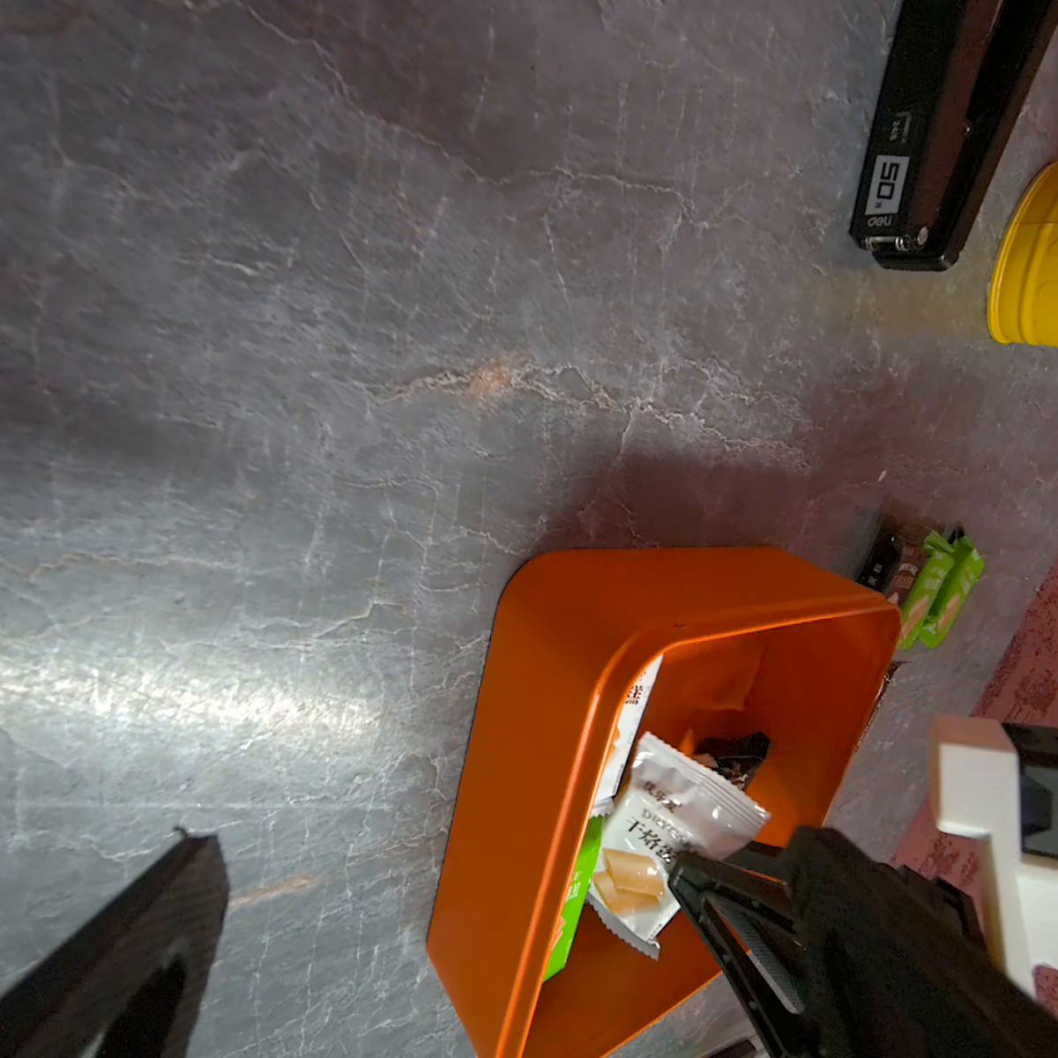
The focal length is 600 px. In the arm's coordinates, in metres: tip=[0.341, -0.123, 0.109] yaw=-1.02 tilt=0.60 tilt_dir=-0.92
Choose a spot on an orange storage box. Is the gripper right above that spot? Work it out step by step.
Orange storage box: pixel (747, 619)
Where the gripper would land: (317, 595)
Error right in the picture ≈ 0.120 m
Error up in the picture ≈ -0.021 m
Picture right, in the arm's axes = (cos(yaw), sin(yaw)) = (cos(-1.02), sin(-1.02)) = (0.523, -0.852)
Picture up, in the arm's axes = (-sin(yaw), cos(yaw)) = (0.852, 0.523)
Move = error right × picture right + error up × picture up = 0.120 × (0.523, -0.852) + (-0.021) × (0.852, 0.523) = (0.045, -0.113) m
New position = tip + move = (0.341, -0.123) + (0.045, -0.113) = (0.386, -0.236) m
Length of the move = √(0.045² + (-0.113)²) = 0.122 m
Lined up (within 0.02 m)? 0.122 ≥ 0.02, so no
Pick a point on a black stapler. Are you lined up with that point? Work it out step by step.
Black stapler: pixel (964, 60)
Where the gripper would land: (317, 595)
Error right in the picture ≈ 0.243 m
Error up in the picture ≈ 0.142 m
Picture right, in the arm's axes = (cos(yaw), sin(yaw)) = (cos(-1.02), sin(-1.02)) = (0.523, -0.852)
Picture up, in the arm's axes = (-sin(yaw), cos(yaw)) = (0.852, 0.523)
Move = error right × picture right + error up × picture up = 0.243 × (0.523, -0.852) + 0.142 × (0.852, 0.523) = (0.248, -0.133) m
New position = tip + move = (0.341, -0.123) + (0.248, -0.133) = (0.589, -0.256) m
Length of the move = √(0.248² + (-0.133)²) = 0.281 m
Lined up (within 0.02 m)? 0.281 ≥ 0.02, so no
